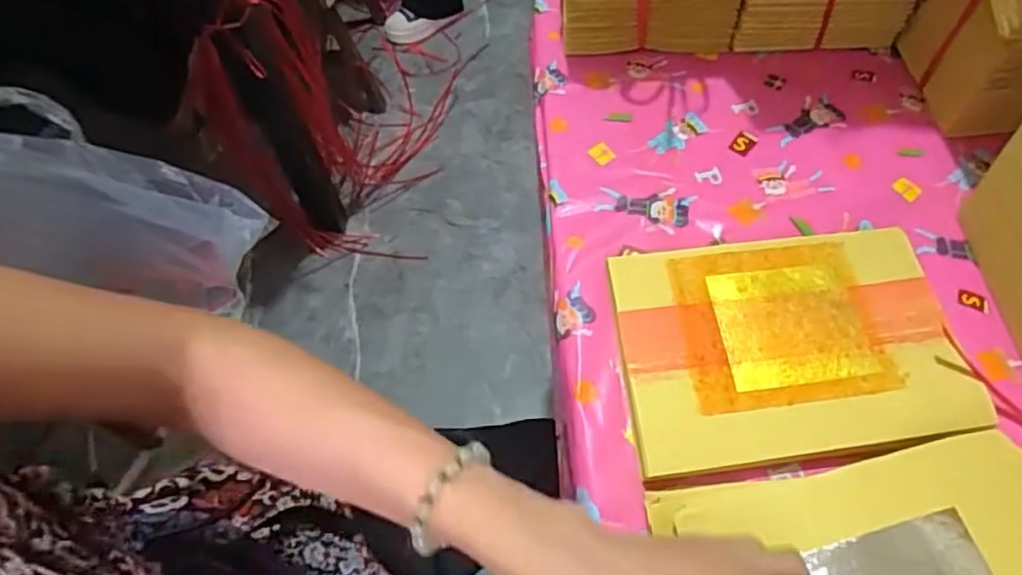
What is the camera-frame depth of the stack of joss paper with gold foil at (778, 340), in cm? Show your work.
Edges: (634, 445), (986, 391)
True size parallel to the image plane ≈ 25.2 cm
Size in pixels = √((986 − 634)² + (445 − 391)²) = 356 px
Focal length ≈ 660 px
Depth = focal length × true size / size in pixels = 660 × 25.2 / 356 = 46.7 cm
